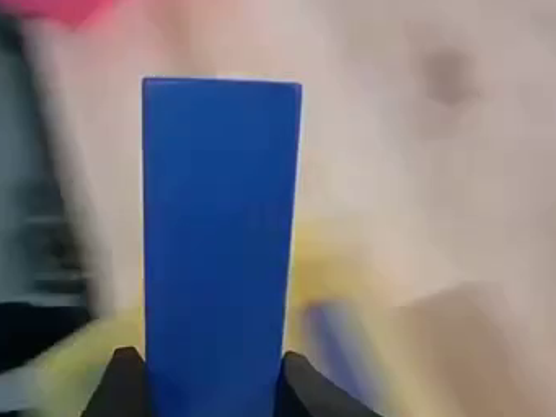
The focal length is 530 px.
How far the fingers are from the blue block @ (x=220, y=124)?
about 5.3 cm
